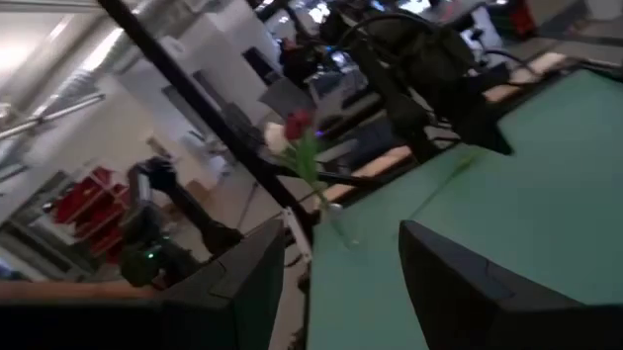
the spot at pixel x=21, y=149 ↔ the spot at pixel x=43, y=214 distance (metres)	0.937
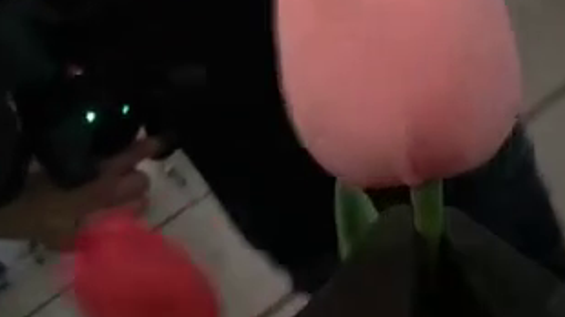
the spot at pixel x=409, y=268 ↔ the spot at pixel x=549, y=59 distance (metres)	3.204
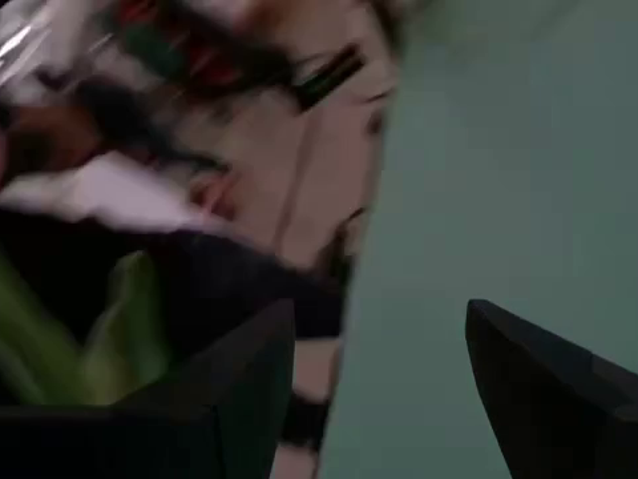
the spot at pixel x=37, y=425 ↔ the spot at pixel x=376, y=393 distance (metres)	0.379
